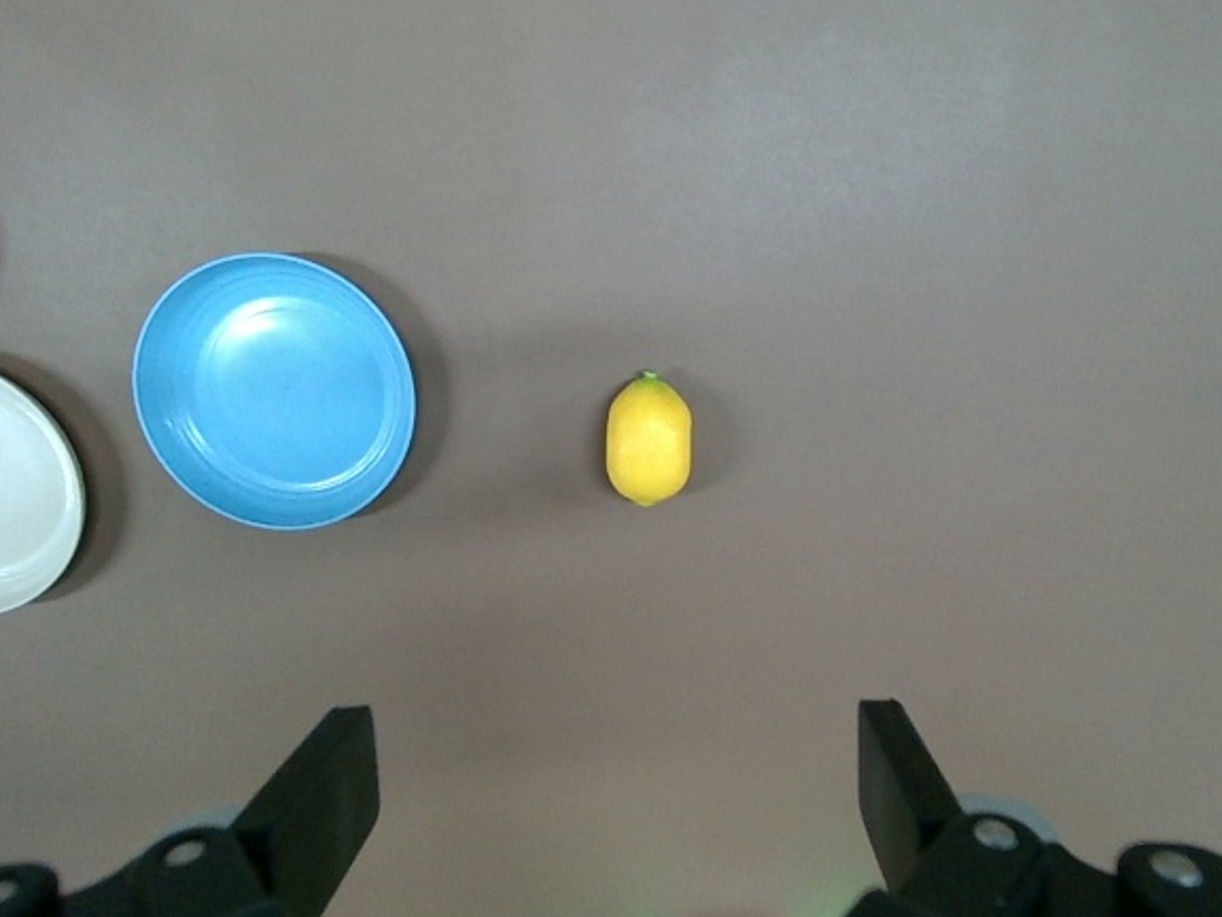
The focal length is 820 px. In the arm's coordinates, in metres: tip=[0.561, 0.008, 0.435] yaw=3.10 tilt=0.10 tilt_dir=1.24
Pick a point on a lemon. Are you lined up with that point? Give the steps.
Lemon: pixel (648, 417)
Where the gripper would land: (668, 372)
Gap right in the image ~ -0.012 m
Gap up in the image ~ -0.022 m
Image right, in the arm's axes = (cos(yaw), sin(yaw)) = (cos(3.10), sin(3.10)) = (-0.999, 0.042)
Image up, in the arm's axes = (-sin(yaw), cos(yaw)) = (-0.042, -0.999)
Move = gap right * image right + gap up * image up = -0.012 * (-0.999, 0.042) + (-0.022) * (-0.042, -0.999) = (0.013, 0.021) m
Target = tip + move = (0.561, 0.008) + (0.013, 0.021) = (0.574, 0.029) m
Length of the move = sqrt(0.013**2 + 0.021**2) = 0.025 m
Lined up (within 0.02 m)? 0.025 >= 0.02, so no
